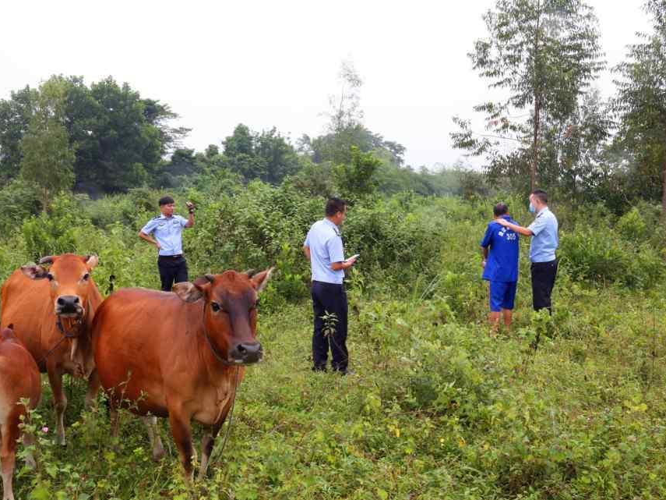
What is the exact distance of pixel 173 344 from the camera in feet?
12.4

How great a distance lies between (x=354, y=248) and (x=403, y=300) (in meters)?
1.62

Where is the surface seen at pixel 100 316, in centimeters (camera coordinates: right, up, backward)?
(-177, -50, -443)

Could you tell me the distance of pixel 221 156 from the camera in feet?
127

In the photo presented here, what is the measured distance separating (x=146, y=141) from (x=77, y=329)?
3695 cm

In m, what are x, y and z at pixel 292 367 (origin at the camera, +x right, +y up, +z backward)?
(-0.42, -1.23, -6.07)

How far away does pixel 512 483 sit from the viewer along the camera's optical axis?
3.71 meters

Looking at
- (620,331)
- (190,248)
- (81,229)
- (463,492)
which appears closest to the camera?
(463,492)

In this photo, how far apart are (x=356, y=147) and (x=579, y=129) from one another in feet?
20.9

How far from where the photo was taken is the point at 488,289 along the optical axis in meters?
8.83

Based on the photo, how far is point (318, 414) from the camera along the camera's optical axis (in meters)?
4.79

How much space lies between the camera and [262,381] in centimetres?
551

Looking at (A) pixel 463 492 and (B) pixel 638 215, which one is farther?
(B) pixel 638 215

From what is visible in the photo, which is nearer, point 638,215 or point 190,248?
point 190,248

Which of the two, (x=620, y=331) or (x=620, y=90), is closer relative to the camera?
(x=620, y=331)

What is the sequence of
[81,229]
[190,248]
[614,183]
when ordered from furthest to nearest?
[614,183] → [81,229] → [190,248]

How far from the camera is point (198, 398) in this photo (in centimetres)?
363

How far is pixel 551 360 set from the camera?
601 cm

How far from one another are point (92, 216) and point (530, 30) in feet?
51.8

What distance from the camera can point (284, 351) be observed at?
6689mm

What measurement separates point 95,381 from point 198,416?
1.42m

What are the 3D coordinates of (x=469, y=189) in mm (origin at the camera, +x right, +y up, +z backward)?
(4866, 2141, -20630)

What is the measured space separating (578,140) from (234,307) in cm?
1409
